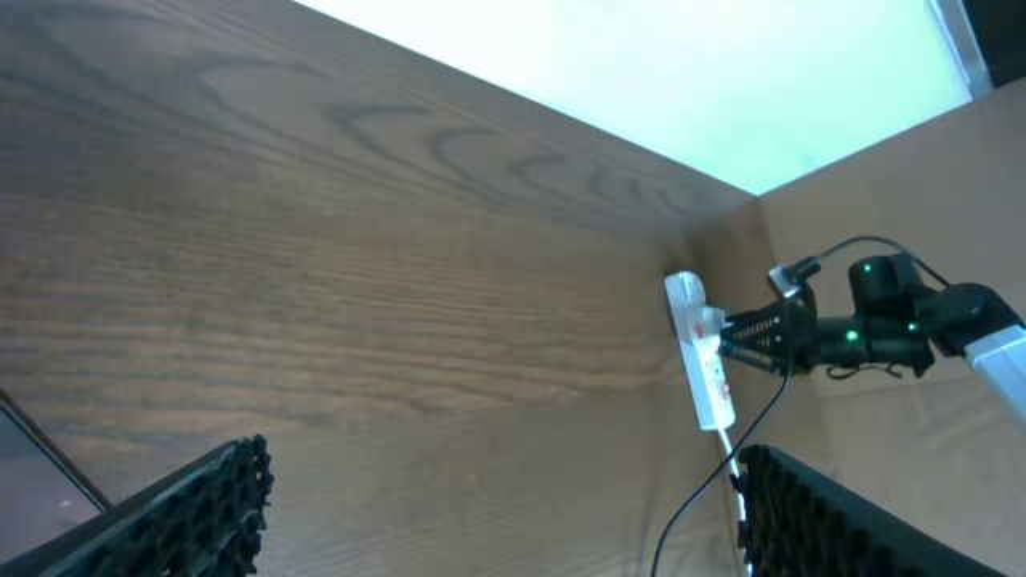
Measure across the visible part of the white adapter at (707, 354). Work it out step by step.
True size ≈ 20.7 cm
Endpoints: (686, 272), (726, 427)
Apparent size = sqrt((726 - 686)^2 + (427 - 272)^2) = 160 px
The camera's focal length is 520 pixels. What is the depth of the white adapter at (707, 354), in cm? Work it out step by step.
Depth = focal length * true size / apparent size = 520 * 20.7 / 160 = 67.3 cm
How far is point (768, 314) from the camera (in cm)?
59.4
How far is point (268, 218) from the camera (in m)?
0.367
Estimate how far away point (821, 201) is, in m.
0.982
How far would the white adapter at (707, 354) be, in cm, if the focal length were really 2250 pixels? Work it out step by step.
Depth = focal length * true size / apparent size = 2250 * 20.7 / 160 = 291.1 cm
